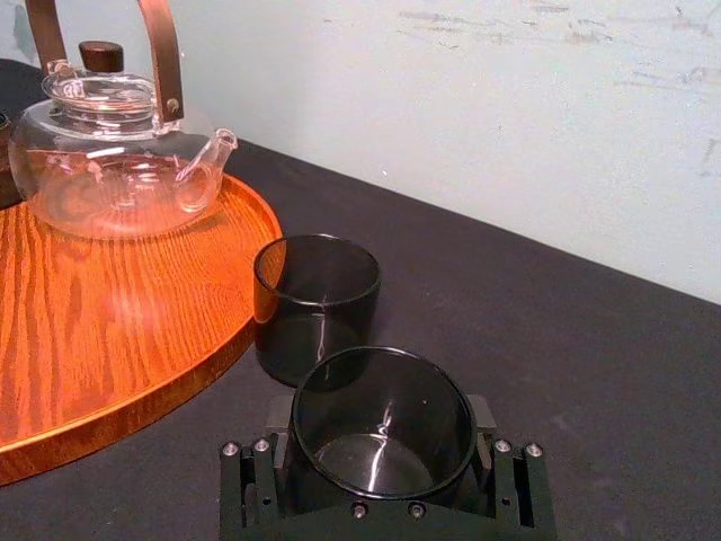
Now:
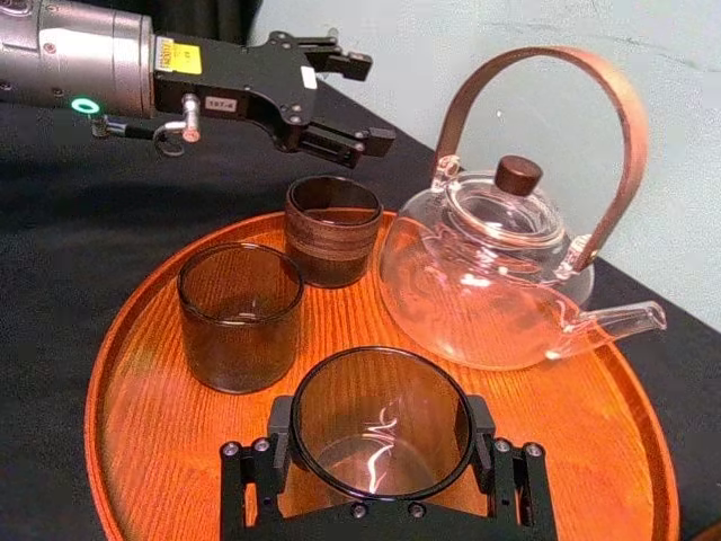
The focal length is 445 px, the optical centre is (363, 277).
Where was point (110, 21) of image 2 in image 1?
out of view
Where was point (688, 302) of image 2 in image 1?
[360, 171]
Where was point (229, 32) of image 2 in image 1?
out of view
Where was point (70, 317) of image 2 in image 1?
out of view
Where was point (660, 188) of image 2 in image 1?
[310, 82]
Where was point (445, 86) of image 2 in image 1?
[136, 40]
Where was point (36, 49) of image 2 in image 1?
out of view
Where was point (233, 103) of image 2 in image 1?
out of view
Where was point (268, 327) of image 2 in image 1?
out of view
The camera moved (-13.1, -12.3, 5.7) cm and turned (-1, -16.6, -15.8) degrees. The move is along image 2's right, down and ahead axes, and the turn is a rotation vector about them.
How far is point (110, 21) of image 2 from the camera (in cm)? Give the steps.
In image 1: out of view, so can't triangulate
Depth: about 24.2 cm
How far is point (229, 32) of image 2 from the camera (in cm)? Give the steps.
In image 1: out of view, so can't triangulate
Depth: about 86.0 cm
